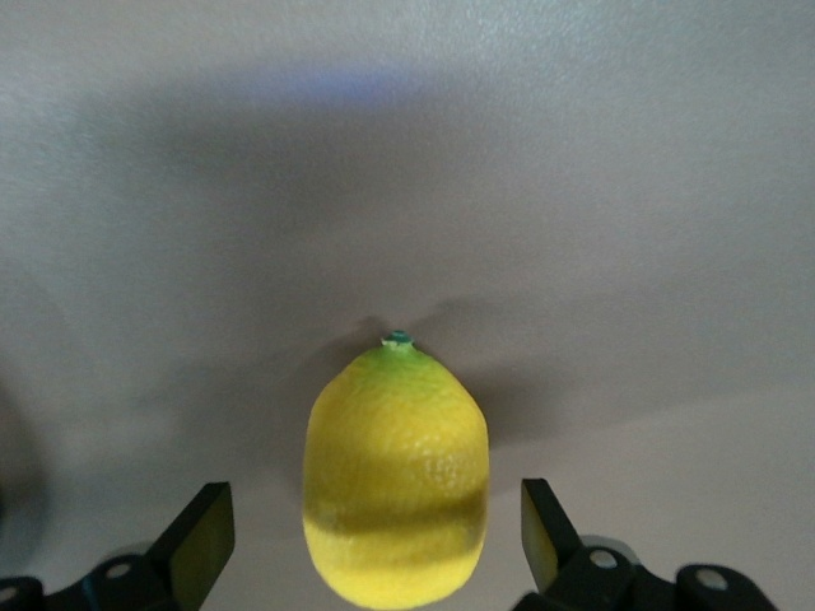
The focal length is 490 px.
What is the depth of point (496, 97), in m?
0.140
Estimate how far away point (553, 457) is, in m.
0.195
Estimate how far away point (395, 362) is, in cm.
15.1
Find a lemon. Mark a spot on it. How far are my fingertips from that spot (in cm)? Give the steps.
Where the fingertips would meet: at (378, 486), depth: about 16.4 cm
Lemon: at (397, 452), depth: about 13.2 cm
Ahead = object depth - fingertip depth = 13.2 - 16.4 = -3.2 cm
Right of the fingertips: about 0.7 cm
Down from the fingertips: about -2.1 cm
Total distance = sqrt(ahead^2 + right^2 + down^2) = sqrt((-3.2)^2 + 0.7^2 + (-2.1)^2) = 3.9 cm
